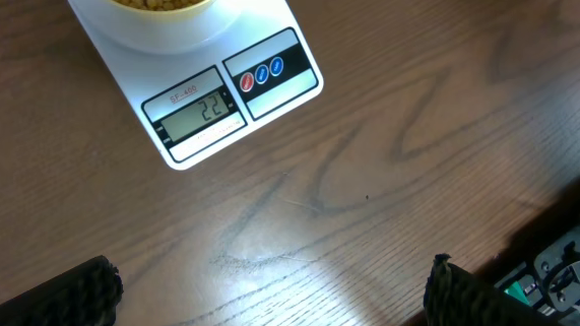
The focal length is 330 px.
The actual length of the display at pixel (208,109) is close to 5.2 centimeters.
